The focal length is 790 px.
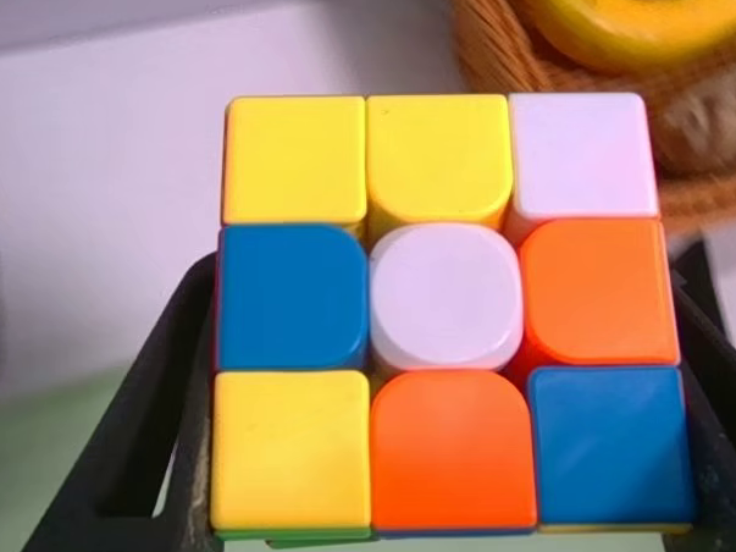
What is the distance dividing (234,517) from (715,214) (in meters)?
0.26

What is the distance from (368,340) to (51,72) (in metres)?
0.33

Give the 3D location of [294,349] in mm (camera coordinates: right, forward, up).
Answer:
(-9, 96, -9)

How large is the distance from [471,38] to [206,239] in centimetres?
14.6

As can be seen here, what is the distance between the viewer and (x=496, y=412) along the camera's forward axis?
9.4 centimetres

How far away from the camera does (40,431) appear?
11.92 inches

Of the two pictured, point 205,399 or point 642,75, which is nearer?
point 205,399

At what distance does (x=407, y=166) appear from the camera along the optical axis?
0.10 m

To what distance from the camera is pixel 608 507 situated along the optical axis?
3.62 inches

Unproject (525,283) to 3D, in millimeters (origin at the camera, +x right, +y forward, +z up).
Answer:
(20, 99, -1)

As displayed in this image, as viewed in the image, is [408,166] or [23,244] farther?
[23,244]

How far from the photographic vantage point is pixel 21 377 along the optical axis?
31.1 cm

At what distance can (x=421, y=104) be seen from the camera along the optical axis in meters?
0.11

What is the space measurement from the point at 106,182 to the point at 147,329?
0.07 metres

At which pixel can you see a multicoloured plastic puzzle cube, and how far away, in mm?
(447, 298), 98 mm

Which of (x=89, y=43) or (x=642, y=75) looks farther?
(x=642, y=75)

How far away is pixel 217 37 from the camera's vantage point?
1.292 feet

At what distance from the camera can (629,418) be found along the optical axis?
3.72 inches
